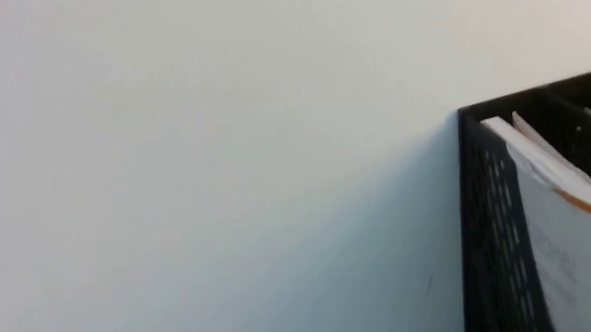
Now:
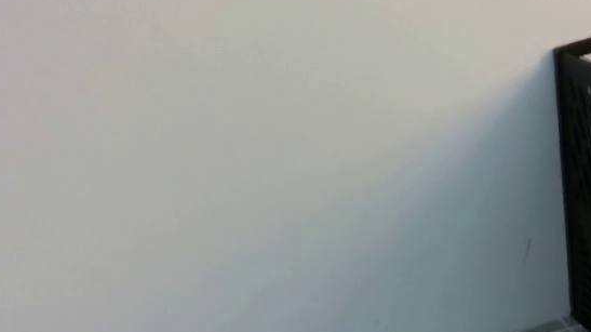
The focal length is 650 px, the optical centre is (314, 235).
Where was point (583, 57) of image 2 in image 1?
[484, 122]
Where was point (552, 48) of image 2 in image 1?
[457, 108]
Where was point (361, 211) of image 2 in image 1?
[278, 256]
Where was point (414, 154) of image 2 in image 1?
[329, 204]
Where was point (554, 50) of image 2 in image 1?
[459, 110]
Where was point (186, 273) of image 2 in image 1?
[105, 318]
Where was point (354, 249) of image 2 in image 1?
[272, 290]
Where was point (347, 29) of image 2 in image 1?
[269, 92]
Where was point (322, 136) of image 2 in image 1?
[243, 189]
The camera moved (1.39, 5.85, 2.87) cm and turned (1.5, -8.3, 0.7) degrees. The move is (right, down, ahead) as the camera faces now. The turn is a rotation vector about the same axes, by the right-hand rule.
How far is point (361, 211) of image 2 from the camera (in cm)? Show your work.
Same point in image 1: (278, 256)
Lens distortion: small
With the camera's turn undone = (278, 256) rotated by (-1.5, 8.3, -0.7) degrees = (373, 273)
Disparity in y = 273 - 211 = 62 px
Pixels from centre = 273 - 235 = 38 px
Depth = (focal length × move down - pixels from centre × move ahead) / disparity = (650 × 5.85 - 38 × 2.87) / 62 = (3802.5 - 109.06) / 62 = 3693.44 / 62 = 59.6 cm
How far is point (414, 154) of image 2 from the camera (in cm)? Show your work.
Same point in image 1: (329, 204)
Lens distortion: small
With the camera's turn undone = (329, 204) rotated by (-1.5, 8.3, -0.7) degrees = (424, 220)
Disparity in y = 220 - 154 = 66 px
Pixels from centre = 220 - 235 = -15 px
Depth = (focal length × move down - pixels from centre × move ahead) / disparity = (650 × 5.85 - (-15) × 2.87) / 66 = (3802.5 - (-43.05)) / 66 = 3845.55 / 66 = 58.3 cm
